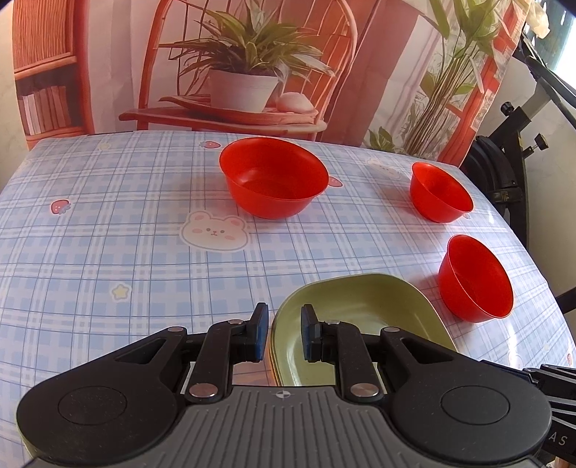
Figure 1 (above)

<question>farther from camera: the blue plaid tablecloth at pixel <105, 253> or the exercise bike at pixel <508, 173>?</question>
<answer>The exercise bike</answer>
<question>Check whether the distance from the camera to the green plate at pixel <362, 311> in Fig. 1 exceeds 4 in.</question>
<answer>Yep</answer>
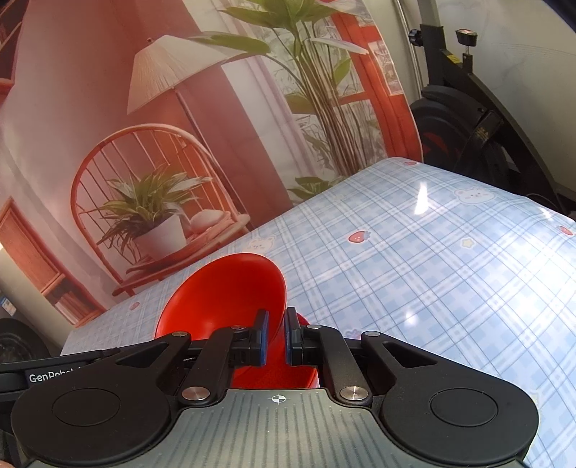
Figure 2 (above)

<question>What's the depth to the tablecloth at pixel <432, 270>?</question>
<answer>10.0 in</answer>
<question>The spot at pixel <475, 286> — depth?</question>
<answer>8.3 in</answer>
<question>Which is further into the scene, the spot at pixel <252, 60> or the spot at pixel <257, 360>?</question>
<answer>The spot at pixel <252, 60></answer>
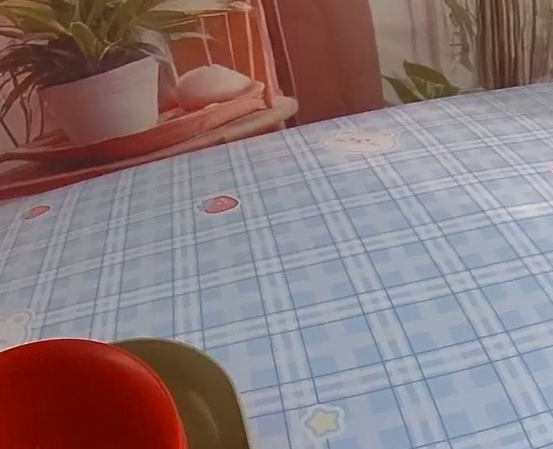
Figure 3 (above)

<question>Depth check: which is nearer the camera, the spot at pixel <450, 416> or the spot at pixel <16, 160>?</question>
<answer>The spot at pixel <450, 416></answer>
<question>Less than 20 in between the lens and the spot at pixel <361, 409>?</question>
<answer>Yep</answer>
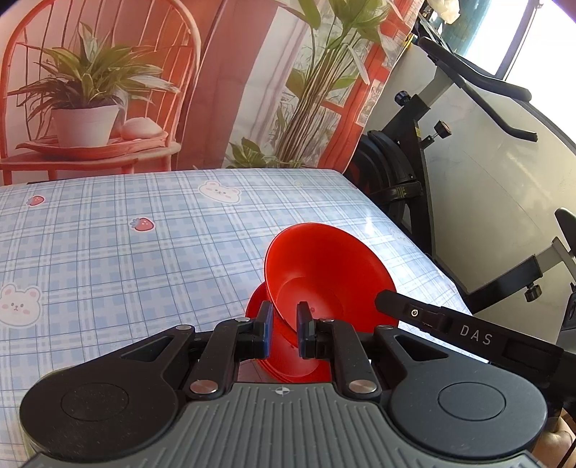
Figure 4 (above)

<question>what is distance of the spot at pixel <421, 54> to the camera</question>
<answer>29.5 in</answer>
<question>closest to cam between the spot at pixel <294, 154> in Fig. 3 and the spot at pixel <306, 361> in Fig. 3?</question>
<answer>The spot at pixel <306, 361> in Fig. 3</answer>
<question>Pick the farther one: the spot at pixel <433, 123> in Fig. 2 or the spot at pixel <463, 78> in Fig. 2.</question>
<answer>The spot at pixel <433, 123> in Fig. 2</answer>
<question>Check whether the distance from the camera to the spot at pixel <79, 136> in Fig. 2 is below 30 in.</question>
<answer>Yep</answer>
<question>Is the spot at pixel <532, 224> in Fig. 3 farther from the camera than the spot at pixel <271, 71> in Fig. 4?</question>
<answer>Nope</answer>
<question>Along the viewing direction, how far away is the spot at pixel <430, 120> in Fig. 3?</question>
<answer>18.9 in</answer>
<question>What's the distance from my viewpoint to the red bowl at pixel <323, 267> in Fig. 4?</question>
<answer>8.5 in</answer>
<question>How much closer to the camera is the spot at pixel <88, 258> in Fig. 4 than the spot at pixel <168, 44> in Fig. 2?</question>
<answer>7.1 in</answer>
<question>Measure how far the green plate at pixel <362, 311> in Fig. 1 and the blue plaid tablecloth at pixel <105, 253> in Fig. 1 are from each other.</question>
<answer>8.7 in</answer>
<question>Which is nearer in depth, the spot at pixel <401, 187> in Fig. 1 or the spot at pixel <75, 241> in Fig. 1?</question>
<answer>The spot at pixel <75, 241> in Fig. 1</answer>
